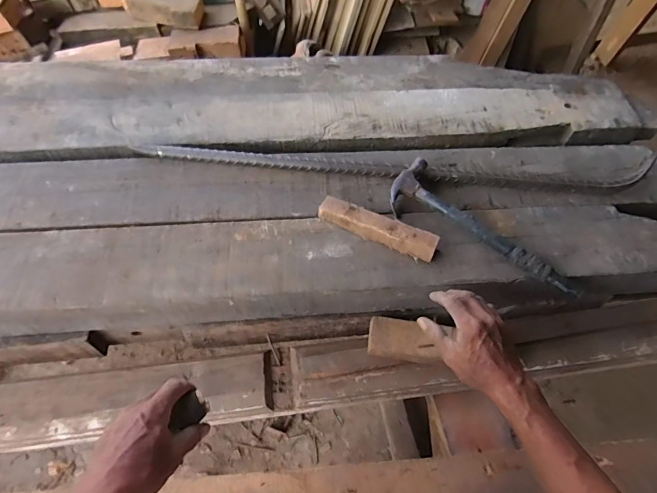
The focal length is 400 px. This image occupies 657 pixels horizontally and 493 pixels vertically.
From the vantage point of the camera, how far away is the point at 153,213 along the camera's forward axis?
69.2 centimetres

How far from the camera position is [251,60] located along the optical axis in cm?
94.4

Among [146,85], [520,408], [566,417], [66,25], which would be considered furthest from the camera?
[566,417]

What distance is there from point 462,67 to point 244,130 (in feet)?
1.75

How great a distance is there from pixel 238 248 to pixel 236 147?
0.24 m

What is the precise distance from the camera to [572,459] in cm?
43.6

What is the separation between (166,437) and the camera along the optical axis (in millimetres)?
418

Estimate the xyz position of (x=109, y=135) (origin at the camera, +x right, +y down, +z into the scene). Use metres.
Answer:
(-0.422, -0.214, 0.776)

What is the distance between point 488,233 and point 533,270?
8.6 cm

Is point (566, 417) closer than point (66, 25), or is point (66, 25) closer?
point (66, 25)

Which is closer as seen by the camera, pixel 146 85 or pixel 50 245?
pixel 50 245

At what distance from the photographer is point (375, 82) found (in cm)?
92.3

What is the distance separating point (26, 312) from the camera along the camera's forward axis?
586 millimetres

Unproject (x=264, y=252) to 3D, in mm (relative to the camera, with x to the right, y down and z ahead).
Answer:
(-102, 10, 647)

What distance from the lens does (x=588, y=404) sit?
1386mm

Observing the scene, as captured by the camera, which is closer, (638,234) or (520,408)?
(520,408)

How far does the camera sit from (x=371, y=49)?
1.37 meters

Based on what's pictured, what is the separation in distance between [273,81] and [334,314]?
552 millimetres

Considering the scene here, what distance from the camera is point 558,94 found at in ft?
2.84

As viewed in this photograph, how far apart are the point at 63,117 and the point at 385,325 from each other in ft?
2.44

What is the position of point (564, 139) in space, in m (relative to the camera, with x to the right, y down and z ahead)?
(0.486, -0.220, 0.829)

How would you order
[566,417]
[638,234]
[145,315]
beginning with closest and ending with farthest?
[145,315] → [638,234] → [566,417]

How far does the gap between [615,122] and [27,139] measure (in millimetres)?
1166
